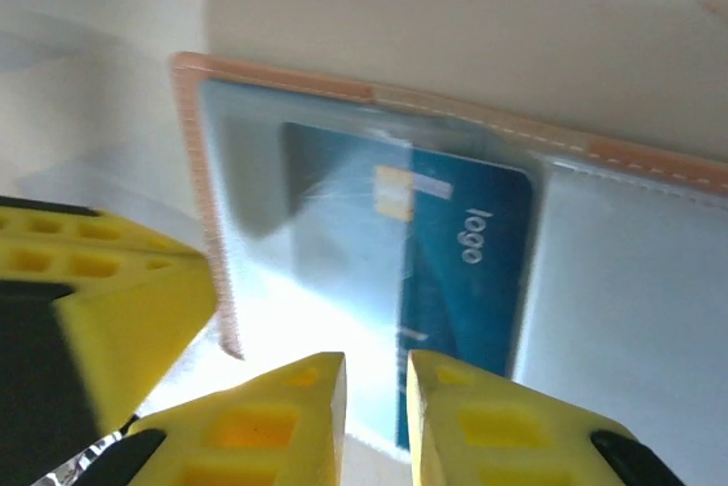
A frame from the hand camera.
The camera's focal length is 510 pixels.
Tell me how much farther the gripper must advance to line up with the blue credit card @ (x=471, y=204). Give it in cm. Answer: 1.2 cm
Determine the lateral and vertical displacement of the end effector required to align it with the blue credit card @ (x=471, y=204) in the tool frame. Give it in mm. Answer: Right 17 mm; up 30 mm
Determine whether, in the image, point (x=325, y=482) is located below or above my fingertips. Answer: Below
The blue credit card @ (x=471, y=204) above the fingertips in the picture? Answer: Yes
